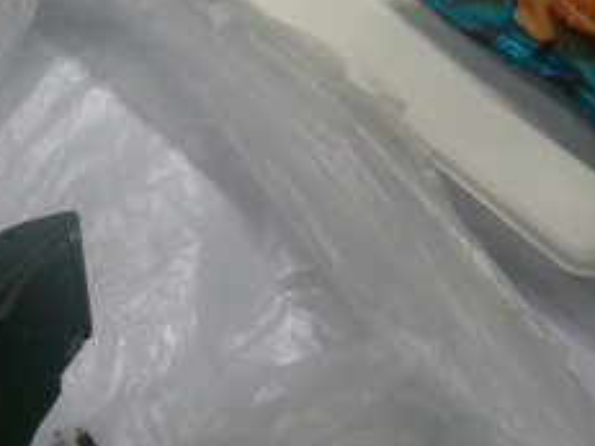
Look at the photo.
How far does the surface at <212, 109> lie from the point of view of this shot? Approximately 0.230 metres.
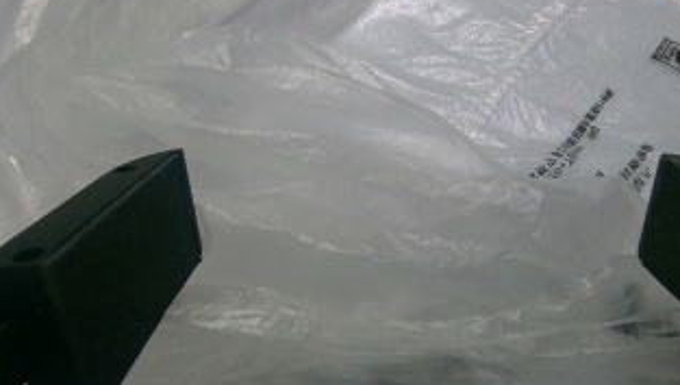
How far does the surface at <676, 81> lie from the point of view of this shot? Approximately 0.155 metres.
